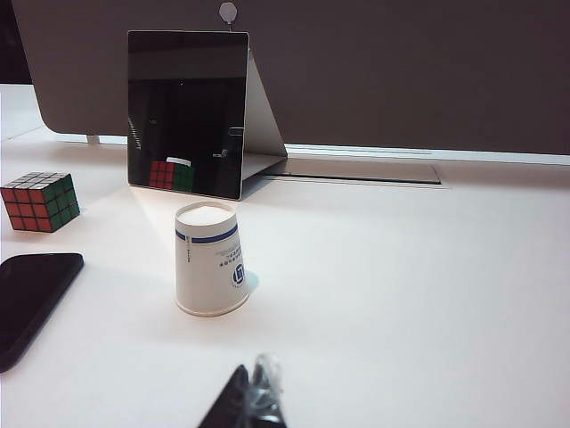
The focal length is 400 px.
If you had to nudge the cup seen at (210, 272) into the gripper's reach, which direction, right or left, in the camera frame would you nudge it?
right

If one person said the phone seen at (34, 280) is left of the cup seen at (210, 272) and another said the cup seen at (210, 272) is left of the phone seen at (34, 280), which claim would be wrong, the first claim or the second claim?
the second claim

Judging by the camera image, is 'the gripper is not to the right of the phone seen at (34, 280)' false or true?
false

